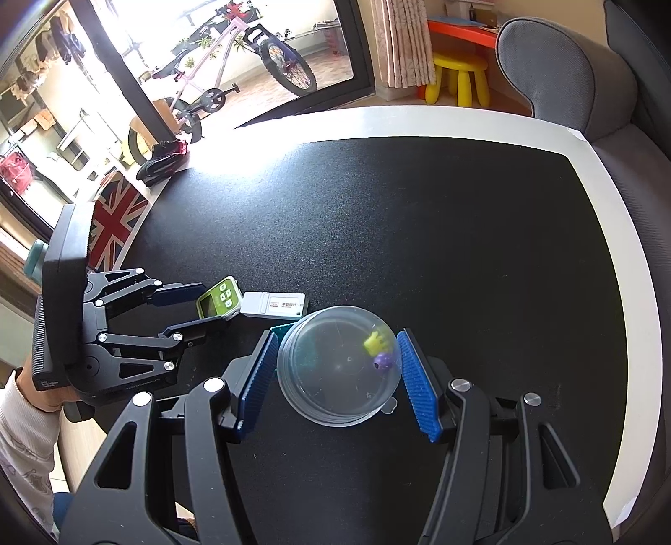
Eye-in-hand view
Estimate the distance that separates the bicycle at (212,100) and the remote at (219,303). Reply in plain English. Somewhere around 144.7 centimeters.
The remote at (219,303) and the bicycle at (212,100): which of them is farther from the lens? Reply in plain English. Farther: the bicycle
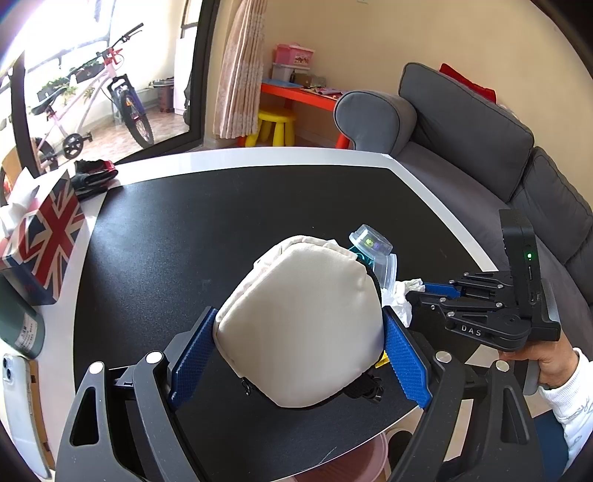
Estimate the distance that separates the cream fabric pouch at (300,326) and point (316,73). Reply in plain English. Somewhere around 174.2 centimeters.
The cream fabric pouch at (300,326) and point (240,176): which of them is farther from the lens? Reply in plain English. Farther: point (240,176)
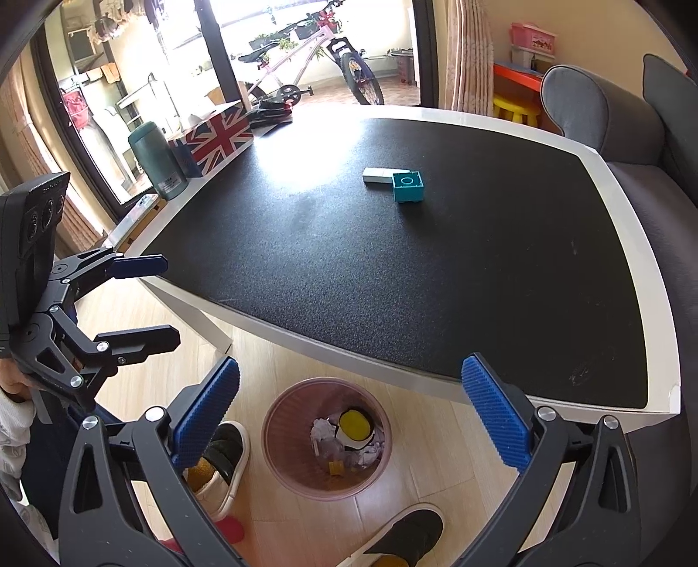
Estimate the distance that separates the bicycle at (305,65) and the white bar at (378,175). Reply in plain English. Somewhere around 155.5 centimeters.
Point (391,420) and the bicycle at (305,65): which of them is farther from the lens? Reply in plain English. Farther: the bicycle at (305,65)
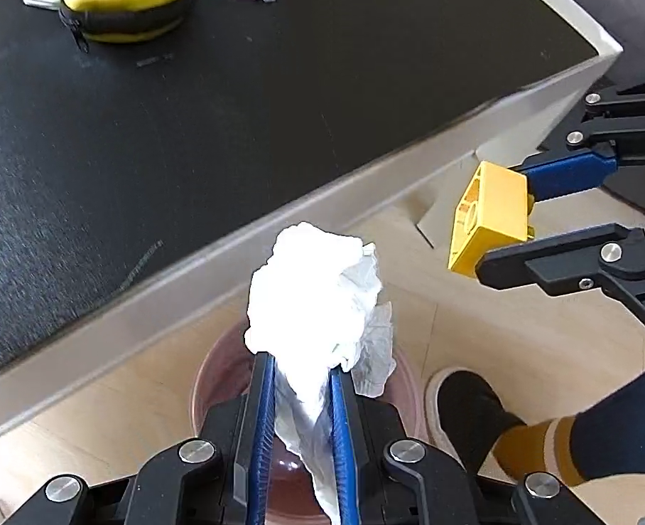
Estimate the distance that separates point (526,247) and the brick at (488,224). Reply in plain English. Somewhere around 1.5 centimeters.
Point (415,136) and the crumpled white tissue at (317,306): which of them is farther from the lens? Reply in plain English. Farther: point (415,136)
